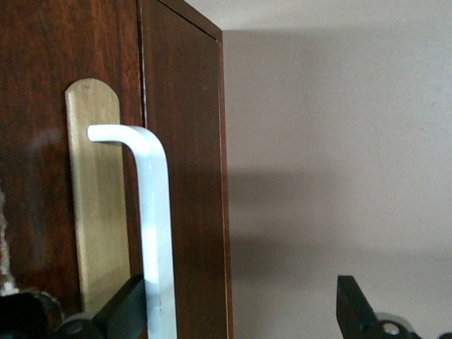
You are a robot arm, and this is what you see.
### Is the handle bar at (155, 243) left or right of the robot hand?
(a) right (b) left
b

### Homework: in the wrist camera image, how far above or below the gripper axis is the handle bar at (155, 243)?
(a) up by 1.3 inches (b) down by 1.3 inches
a

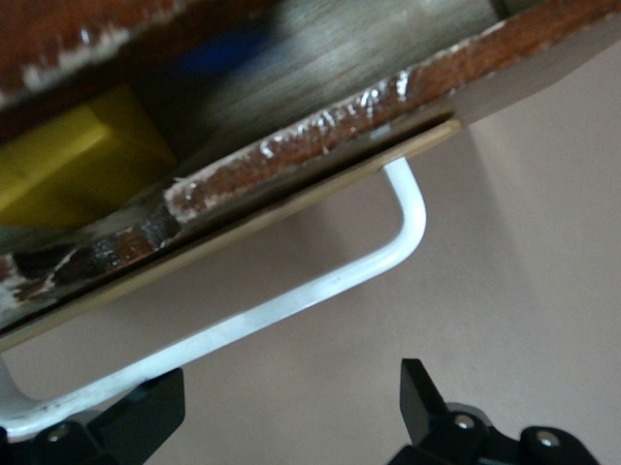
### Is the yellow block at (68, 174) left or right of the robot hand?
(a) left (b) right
a

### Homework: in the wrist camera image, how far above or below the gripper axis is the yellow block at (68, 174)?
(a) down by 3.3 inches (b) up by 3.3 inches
b

